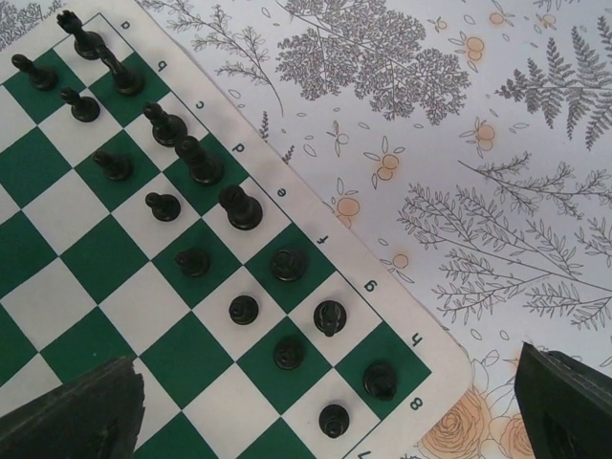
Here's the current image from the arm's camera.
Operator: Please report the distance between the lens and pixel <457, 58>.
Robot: approx. 25.2 centimeters
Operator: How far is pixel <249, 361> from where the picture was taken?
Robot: approx. 22.1 centimeters
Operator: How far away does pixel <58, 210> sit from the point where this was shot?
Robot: approx. 24.4 centimeters
